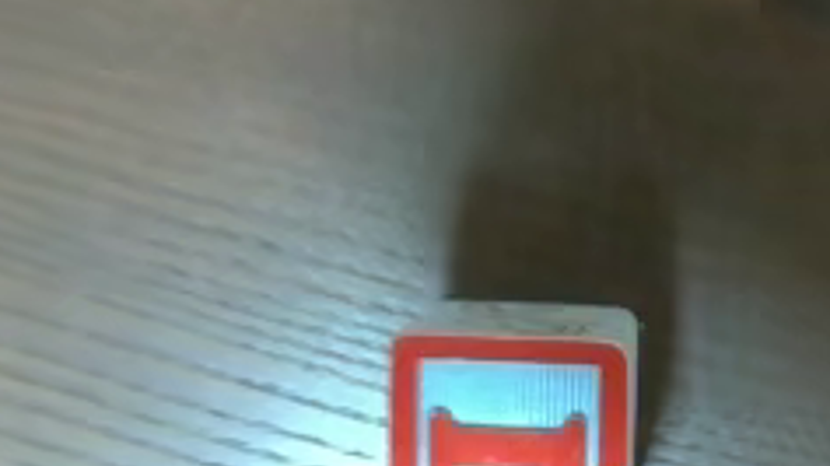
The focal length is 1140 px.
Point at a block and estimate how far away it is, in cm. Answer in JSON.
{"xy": [509, 373], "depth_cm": 13.8}
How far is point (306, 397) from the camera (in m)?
0.173
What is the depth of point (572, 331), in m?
0.142
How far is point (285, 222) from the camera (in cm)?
17.1
